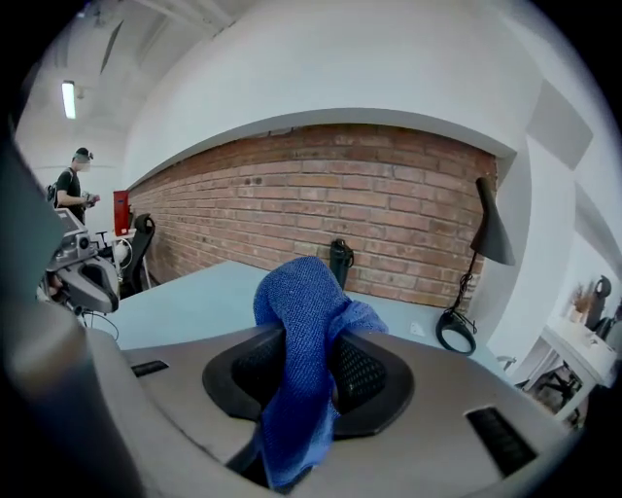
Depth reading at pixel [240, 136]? 59 cm
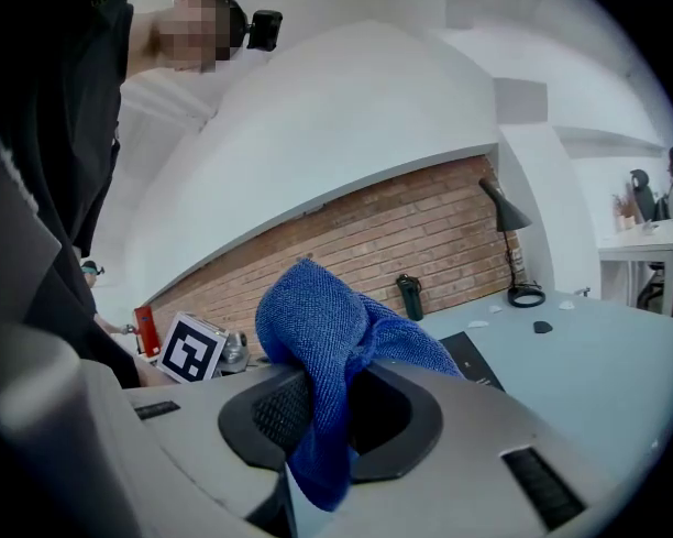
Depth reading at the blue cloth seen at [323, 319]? 9 cm
